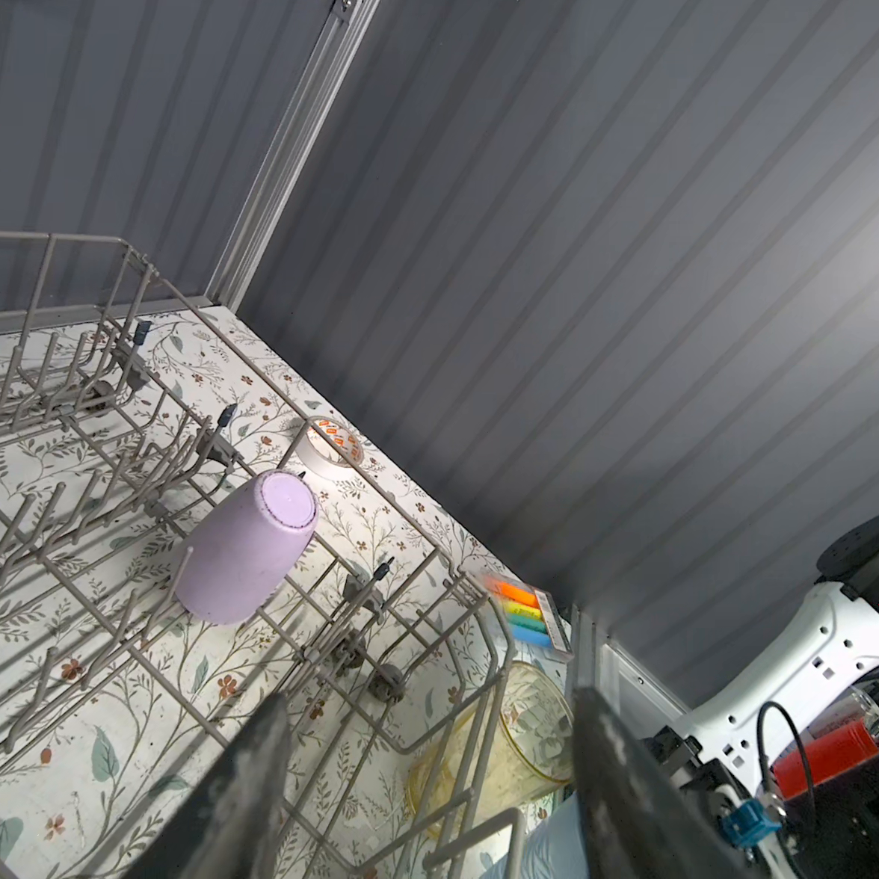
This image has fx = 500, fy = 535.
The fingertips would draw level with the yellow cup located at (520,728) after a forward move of 16.6cm.
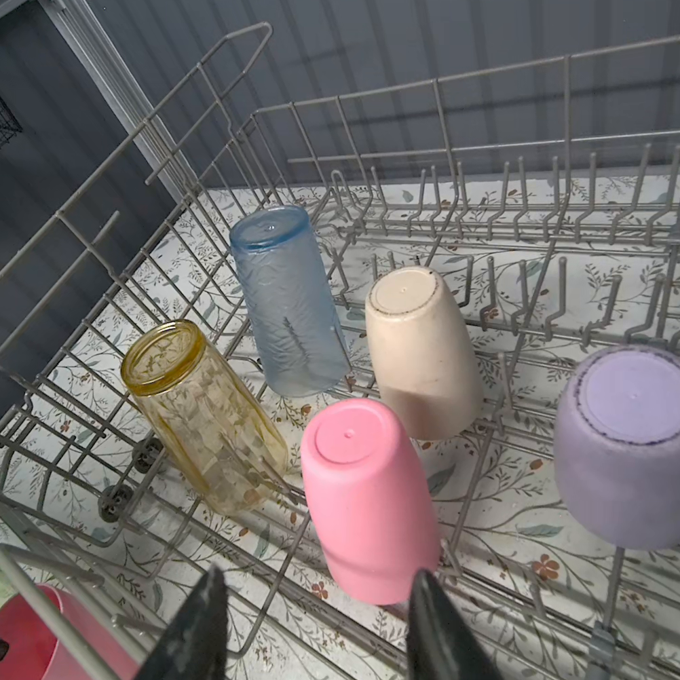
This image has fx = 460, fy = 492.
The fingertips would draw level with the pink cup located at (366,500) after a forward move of 11.7cm.
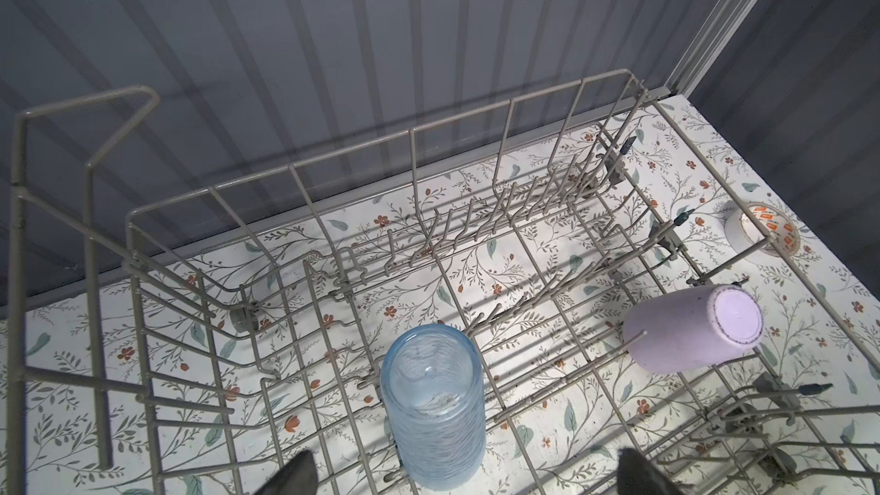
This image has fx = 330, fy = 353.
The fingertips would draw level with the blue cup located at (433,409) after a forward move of 8.2cm.
